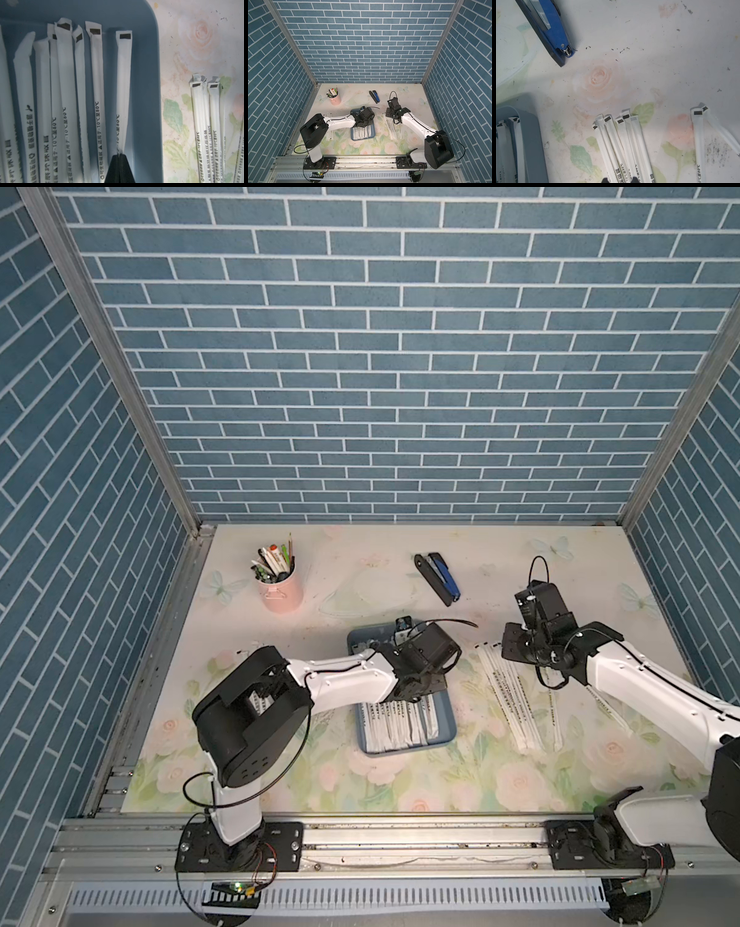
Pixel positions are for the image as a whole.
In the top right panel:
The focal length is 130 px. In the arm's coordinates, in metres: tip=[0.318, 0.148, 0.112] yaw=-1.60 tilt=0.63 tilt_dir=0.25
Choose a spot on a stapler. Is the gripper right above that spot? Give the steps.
Stapler: at (548, 26)
Going straight down, the gripper lands at: (629, 155)
Error right in the image ≈ -0.136 m
Error up in the image ≈ 0.199 m
Image right, in the arm's axes = (cos(yaw), sin(yaw)) = (cos(-1.60), sin(-1.60)) = (-0.029, -1.000)
Image up, in the arm's axes = (-sin(yaw), cos(yaw)) = (1.000, -0.029)
Move = error right × image right + error up × image up = -0.136 × (-0.029, -1.000) + 0.199 × (1.000, -0.029) = (0.203, 0.130) m
Target = tip + move = (0.318, 0.148) + (0.203, 0.130) = (0.521, 0.278) m
Distance to move = √(0.203² + 0.130²) = 0.241 m
Lined up (within 0.02 m)? 0.241 ≥ 0.02, so no
